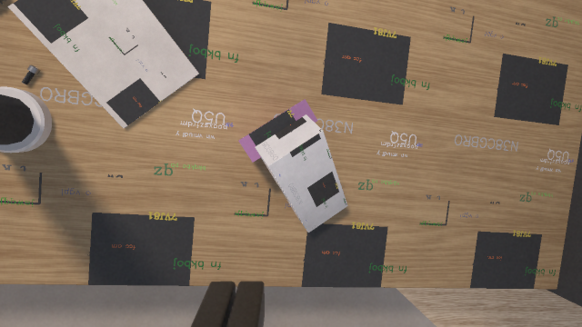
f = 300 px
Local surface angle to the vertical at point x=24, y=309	0 degrees
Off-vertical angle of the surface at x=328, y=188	52 degrees
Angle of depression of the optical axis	79 degrees
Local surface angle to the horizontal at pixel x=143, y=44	11 degrees
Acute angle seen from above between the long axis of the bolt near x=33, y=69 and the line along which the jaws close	56 degrees
